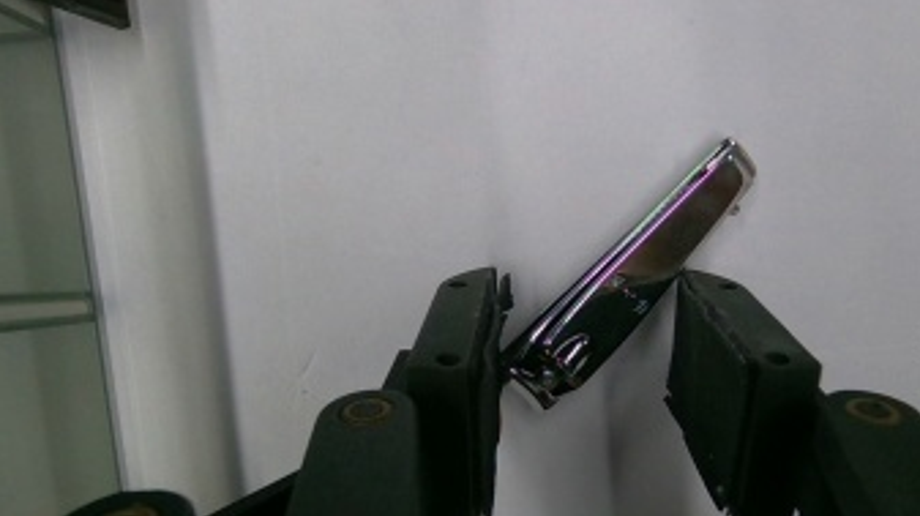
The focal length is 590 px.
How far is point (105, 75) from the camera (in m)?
0.104
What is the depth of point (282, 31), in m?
0.104
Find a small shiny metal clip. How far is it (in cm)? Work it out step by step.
Location: (577, 331)
Edge pixels: (524, 384), (753, 165)
Size in the image = √((753 − 524)² + (384 − 165)²) = 317 px
Actual size ≈ 5.6 cm
Depth = focal length × actual size ÷ size in the image = 590 × 5.6 ÷ 317 = 10.4 cm
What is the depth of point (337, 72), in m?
0.105
